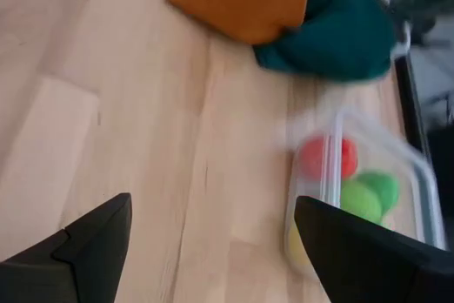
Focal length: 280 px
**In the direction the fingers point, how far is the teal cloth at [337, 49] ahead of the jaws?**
10 inches.

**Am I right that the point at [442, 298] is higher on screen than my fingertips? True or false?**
False.

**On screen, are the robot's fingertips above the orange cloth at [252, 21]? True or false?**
False.

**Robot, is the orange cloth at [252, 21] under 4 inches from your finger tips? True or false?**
False.

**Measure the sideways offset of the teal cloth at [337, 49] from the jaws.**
6 inches right.

